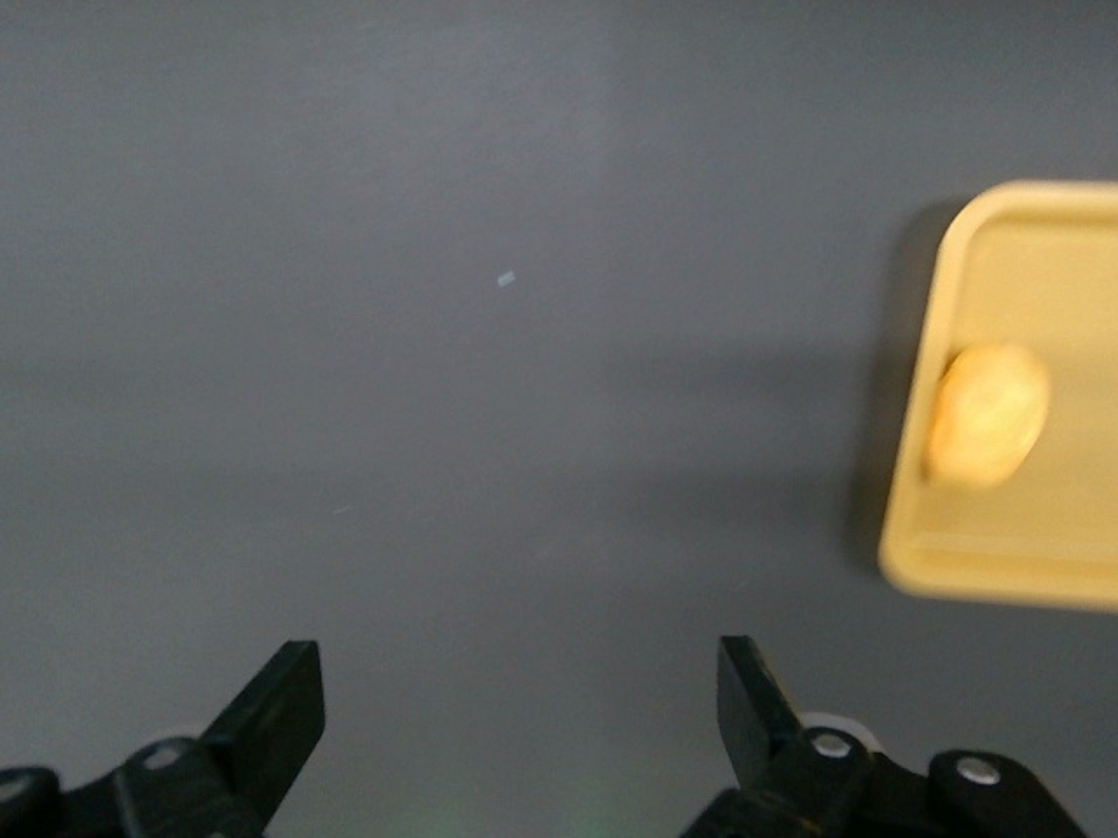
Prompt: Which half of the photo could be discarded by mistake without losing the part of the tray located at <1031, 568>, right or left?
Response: Left.

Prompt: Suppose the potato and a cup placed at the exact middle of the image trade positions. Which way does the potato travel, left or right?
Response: Left.

